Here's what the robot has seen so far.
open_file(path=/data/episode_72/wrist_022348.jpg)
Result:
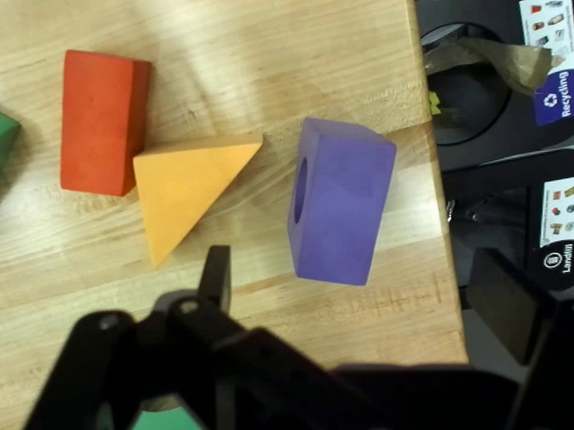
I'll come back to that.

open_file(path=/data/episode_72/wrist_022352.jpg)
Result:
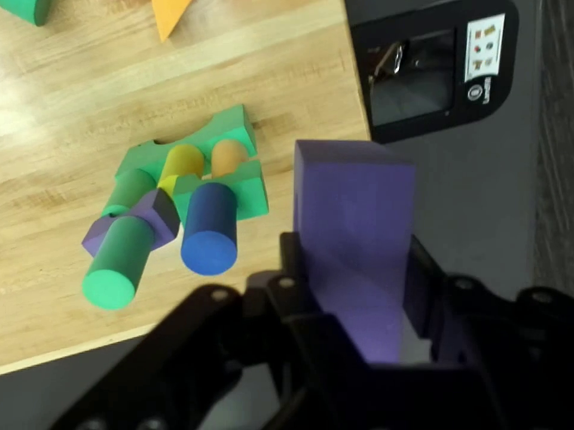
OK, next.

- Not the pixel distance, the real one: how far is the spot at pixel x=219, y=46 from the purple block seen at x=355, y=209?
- 390 millimetres.
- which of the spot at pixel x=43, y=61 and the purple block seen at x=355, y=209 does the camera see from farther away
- The spot at pixel x=43, y=61.
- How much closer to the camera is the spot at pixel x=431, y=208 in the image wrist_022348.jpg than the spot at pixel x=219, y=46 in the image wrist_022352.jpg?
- 176 millimetres.
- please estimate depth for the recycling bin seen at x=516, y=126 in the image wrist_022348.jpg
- 769 millimetres.
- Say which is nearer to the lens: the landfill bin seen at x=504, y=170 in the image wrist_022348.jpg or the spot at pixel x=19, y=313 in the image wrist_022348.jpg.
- The spot at pixel x=19, y=313 in the image wrist_022348.jpg.
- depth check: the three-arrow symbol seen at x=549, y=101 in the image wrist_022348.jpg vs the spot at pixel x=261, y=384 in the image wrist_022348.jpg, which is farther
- The three-arrow symbol seen at x=549, y=101 in the image wrist_022348.jpg.
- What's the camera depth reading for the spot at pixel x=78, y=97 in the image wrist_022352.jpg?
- 488 millimetres.
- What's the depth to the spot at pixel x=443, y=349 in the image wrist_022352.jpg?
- 125 millimetres.
